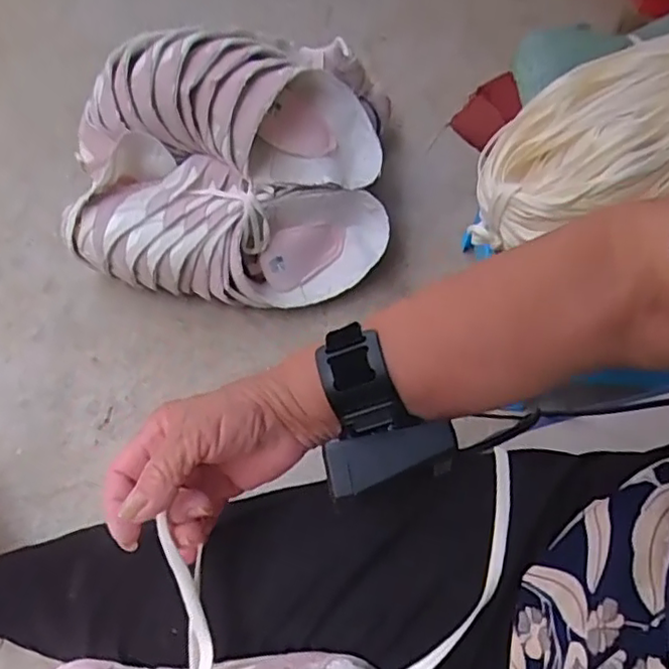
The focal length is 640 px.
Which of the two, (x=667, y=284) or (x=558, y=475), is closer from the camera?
(x=667, y=284)

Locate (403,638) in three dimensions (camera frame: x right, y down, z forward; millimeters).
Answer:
(42, 183, 383)

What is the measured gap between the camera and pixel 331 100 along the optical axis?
2.949 feet

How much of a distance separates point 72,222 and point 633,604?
810 millimetres

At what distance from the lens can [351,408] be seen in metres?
0.343

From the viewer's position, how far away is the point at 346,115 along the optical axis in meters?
0.916

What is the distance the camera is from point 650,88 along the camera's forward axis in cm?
61.9

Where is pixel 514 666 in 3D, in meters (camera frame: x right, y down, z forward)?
(0.091, 0.168, 0.322)

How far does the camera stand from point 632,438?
0.496 meters

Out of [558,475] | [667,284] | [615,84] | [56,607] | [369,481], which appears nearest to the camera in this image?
[667,284]

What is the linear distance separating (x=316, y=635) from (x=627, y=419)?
0.936 ft

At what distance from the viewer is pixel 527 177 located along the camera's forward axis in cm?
59.3

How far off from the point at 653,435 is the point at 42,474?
700 mm

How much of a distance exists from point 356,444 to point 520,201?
0.343 meters

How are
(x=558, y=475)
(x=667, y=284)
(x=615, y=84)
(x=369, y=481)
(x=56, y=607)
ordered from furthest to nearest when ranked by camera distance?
(x=615, y=84)
(x=56, y=607)
(x=558, y=475)
(x=369, y=481)
(x=667, y=284)

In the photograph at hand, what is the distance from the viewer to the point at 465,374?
323 mm

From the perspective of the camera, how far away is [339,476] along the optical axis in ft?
1.070

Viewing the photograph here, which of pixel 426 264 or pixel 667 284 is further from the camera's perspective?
pixel 426 264

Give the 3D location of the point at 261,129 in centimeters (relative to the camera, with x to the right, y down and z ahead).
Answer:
(-9.6, -27.0, 83.8)

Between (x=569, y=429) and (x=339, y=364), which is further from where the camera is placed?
(x=569, y=429)

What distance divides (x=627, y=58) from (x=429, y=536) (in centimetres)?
53.9

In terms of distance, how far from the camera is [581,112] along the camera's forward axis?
0.614 metres

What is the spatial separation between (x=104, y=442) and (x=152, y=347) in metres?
0.147
